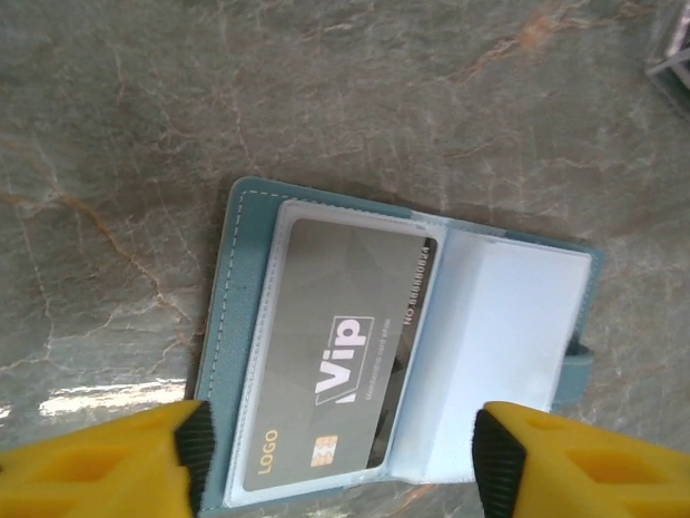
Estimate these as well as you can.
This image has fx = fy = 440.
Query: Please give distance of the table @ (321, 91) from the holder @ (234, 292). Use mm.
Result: about 62 mm
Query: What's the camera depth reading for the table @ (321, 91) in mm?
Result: about 124 mm
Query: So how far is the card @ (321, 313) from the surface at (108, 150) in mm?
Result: about 71 mm
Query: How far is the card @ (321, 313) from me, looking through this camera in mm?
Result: about 132 mm
